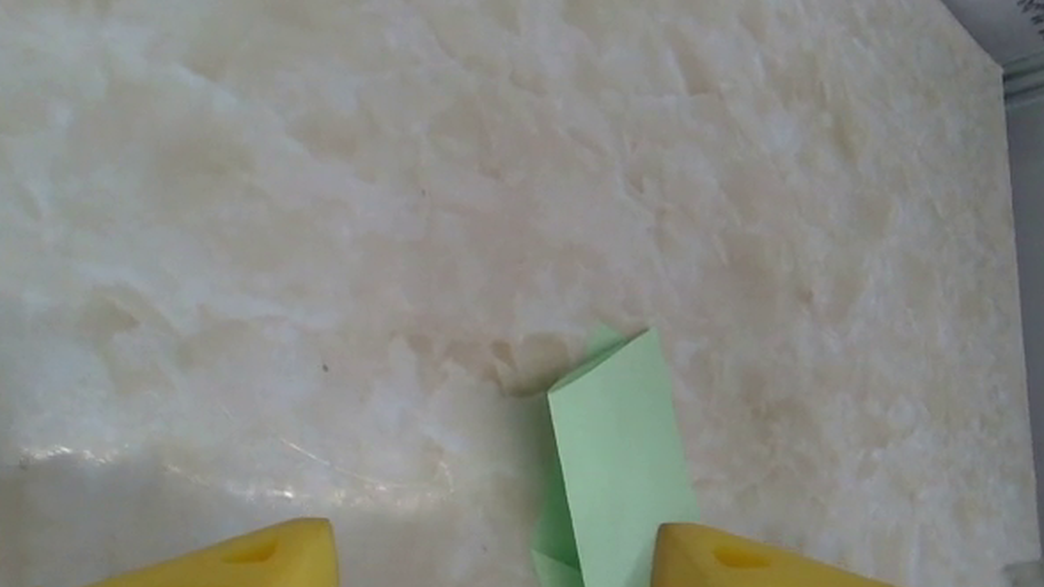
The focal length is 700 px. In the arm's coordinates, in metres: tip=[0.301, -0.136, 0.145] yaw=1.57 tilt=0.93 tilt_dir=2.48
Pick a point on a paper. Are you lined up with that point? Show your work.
Paper: pixel (617, 481)
Spot straight below the gripper: (196, 504)
Offset right in the image ≈ 0.161 m
Offset up in the image ≈ 0.005 m
Image right, in the arm's axes = (cos(yaw), sin(yaw)) = (cos(1.57), sin(1.57)) = (0.001, 1.000)
Image up, in the arm's axes = (-sin(yaw), cos(yaw)) = (-1.000, 0.001)
Move = offset right * image right + offset up * image up = 0.161 * (0.001, 1.000) + 0.005 * (-1.000, 0.001) = (-0.005, 0.161) m
Target = tip + move = (0.301, -0.136) + (-0.005, 0.161) = (0.296, 0.025) m
Length of the move = sqrt((-0.005)^2 + 0.161^2) = 0.161 m
Lined up (within 0.02 m)? 0.161 >= 0.02, so no
